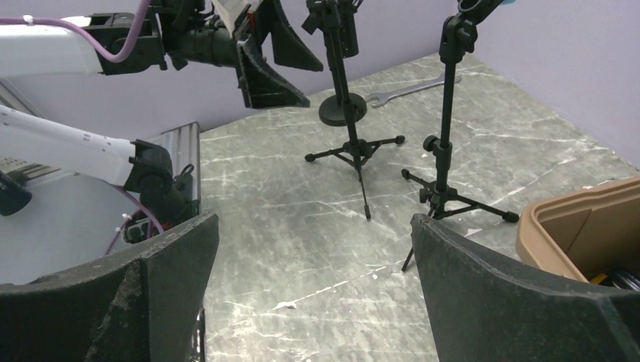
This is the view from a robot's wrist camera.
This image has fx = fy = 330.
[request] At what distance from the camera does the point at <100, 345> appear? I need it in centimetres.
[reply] 7.3 centimetres
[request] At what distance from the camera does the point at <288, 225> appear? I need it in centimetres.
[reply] 56.6 centimetres
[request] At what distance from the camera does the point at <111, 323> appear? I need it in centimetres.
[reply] 7.6 centimetres
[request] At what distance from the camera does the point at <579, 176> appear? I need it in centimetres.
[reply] 51.8 centimetres
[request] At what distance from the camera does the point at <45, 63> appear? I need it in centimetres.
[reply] 38.8 centimetres
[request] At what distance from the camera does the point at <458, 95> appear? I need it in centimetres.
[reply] 71.4 centimetres
